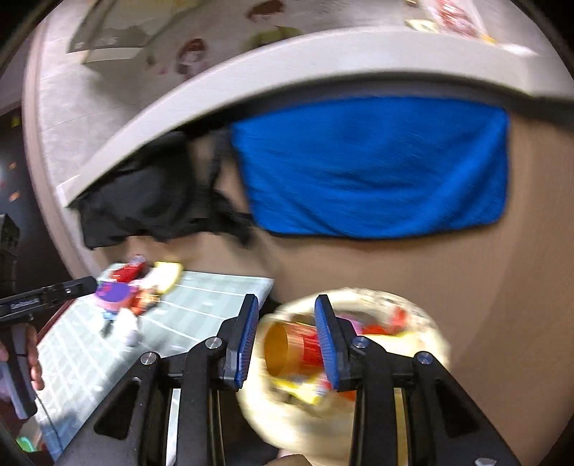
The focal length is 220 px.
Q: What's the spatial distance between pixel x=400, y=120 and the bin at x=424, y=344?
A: ~0.250 m.
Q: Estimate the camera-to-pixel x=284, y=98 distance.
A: ~0.219 m.
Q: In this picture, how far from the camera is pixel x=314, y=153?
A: ~0.237 m.
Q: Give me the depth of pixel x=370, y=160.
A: ~0.219 m.
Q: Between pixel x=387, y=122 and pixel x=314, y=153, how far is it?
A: ~0.093 m.
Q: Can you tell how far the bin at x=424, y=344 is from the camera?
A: ~0.199 m.
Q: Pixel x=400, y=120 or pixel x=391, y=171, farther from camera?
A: Pixel x=391, y=171.
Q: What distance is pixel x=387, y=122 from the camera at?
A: ~0.191 m.
